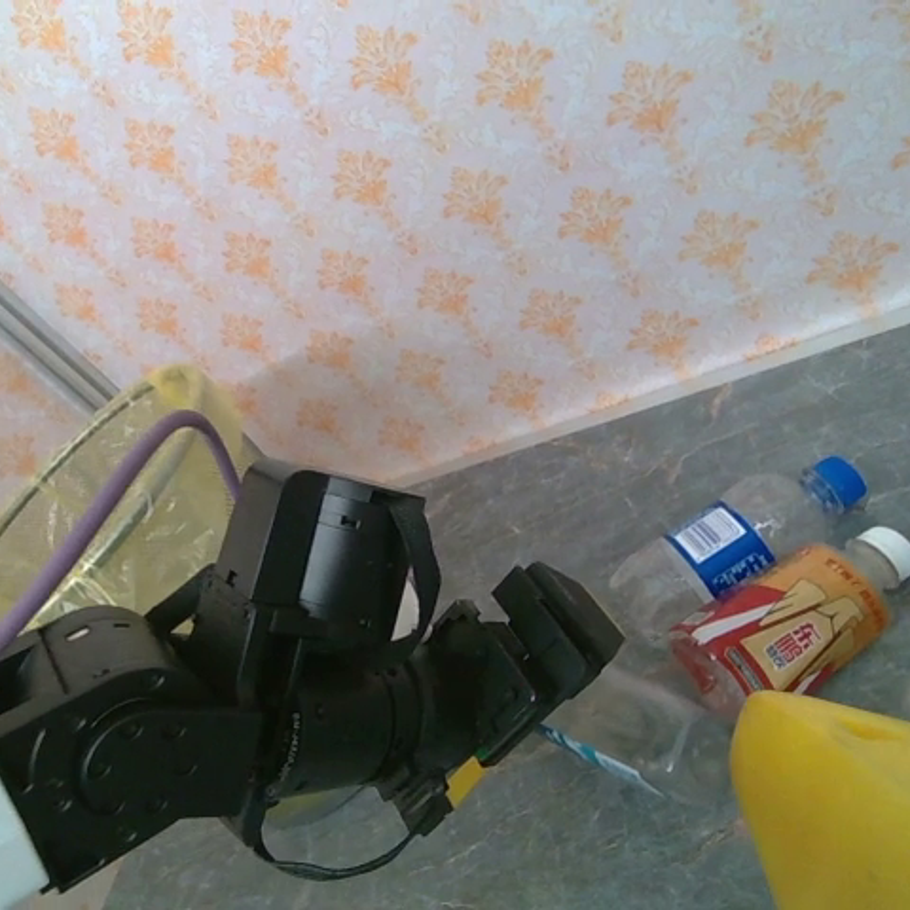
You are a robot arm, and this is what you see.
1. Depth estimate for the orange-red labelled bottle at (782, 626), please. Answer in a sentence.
The orange-red labelled bottle at (782, 626) lies at roughly 37.1 cm from the camera.
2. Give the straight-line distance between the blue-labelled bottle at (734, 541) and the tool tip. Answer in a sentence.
The straight-line distance between the gripper tips and the blue-labelled bottle at (734, 541) is 39.9 cm.
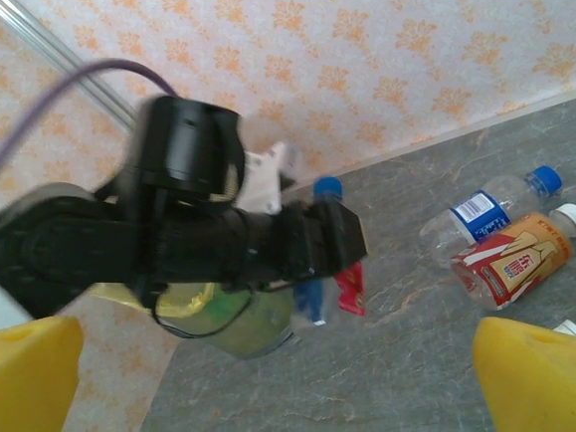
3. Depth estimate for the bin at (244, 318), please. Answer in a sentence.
The bin at (244, 318) lies at roughly 50.7 cm from the camera.
